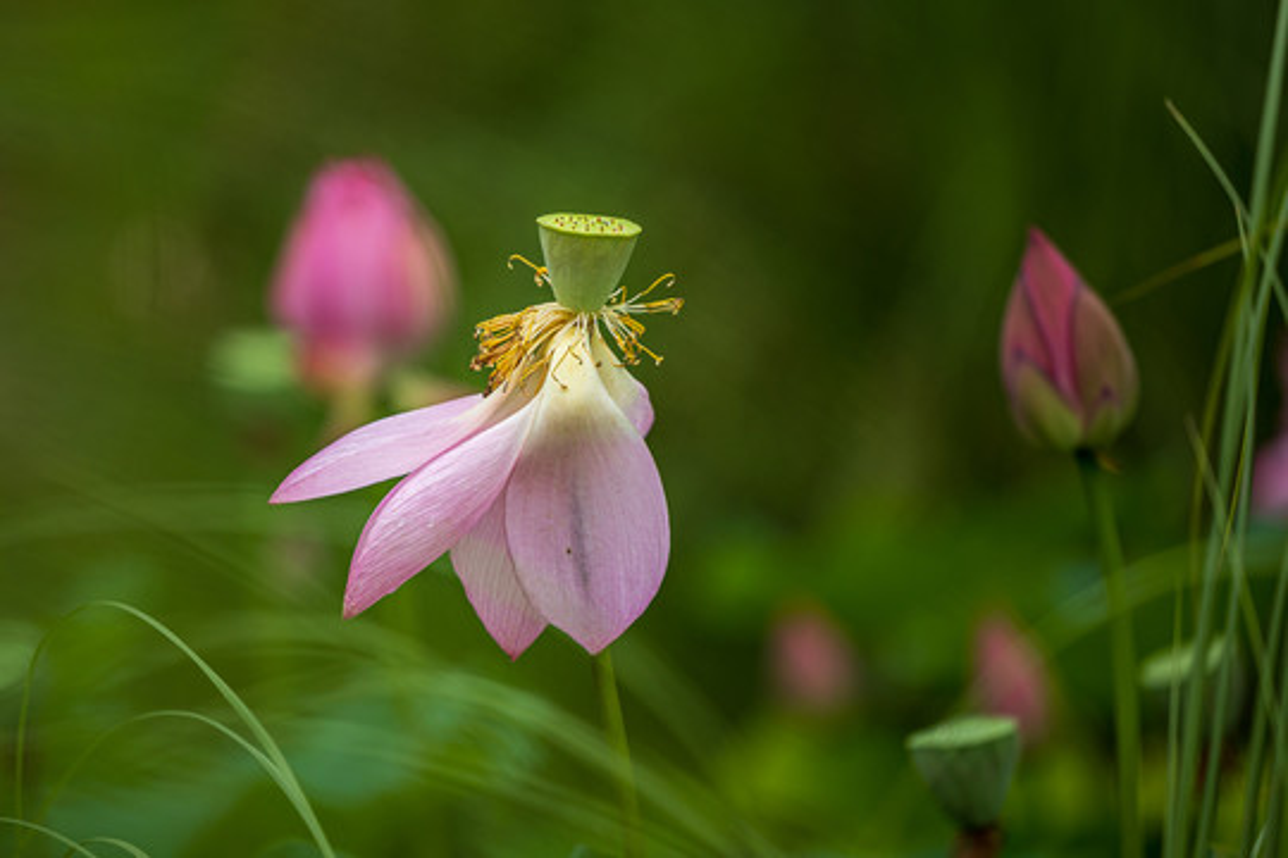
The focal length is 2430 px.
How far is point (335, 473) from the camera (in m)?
0.712
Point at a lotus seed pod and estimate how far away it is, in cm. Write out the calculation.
Pixel: (585, 256)
Opposite edges: (578, 311), (592, 215)
Size in pixels = √((592 − 578)² + (311 − 215)²) = 97 px
True size ≈ 2.9 cm
Depth = focal length × true size ÷ size in pixels = 2430 × 2.9 ÷ 97 = 72.6 cm
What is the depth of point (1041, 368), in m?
0.834
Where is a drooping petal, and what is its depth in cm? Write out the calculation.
Pixel: (585, 508)
Opposite edges: (571, 339), (597, 651)
Size in pixels = √((597 − 571)² + (651 − 339)²) = 313 px
True size ≈ 9.1 cm
Depth = focal length × true size ÷ size in pixels = 2430 × 9.1 ÷ 313 = 70.6 cm
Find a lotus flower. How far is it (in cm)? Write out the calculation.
Pixel: (521, 482)
Opposite edges: (349, 616), (678, 306)
Size in pixels = √((678 − 349)² + (616 − 306)²) = 452 px
True size ≈ 13.2 cm
Depth = focal length × true size ÷ size in pixels = 2430 × 13.2 ÷ 452 = 71.0 cm
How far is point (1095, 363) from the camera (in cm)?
82.6
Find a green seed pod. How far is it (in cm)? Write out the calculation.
Pixel: (969, 766)
Opposite edges: (960, 718), (979, 828)
Size in pixels = √((979 − 960)² + (828 − 718)²) = 112 px
True size ≈ 3.4 cm
Depth = focal length × true size ÷ size in pixels = 2430 × 3.4 ÷ 112 = 73.8 cm
